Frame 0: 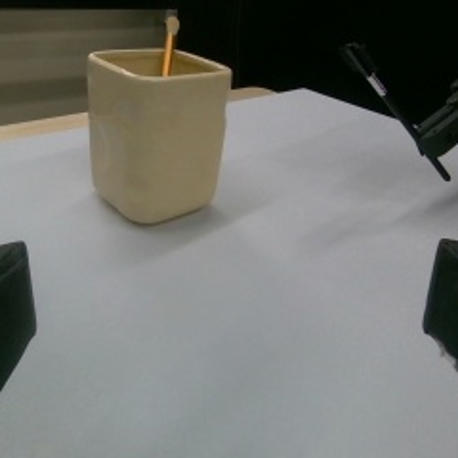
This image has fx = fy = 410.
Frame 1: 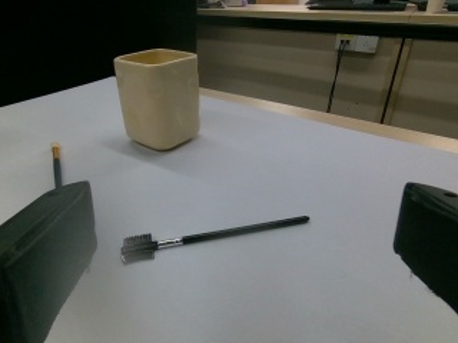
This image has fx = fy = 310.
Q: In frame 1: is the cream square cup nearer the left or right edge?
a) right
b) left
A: b
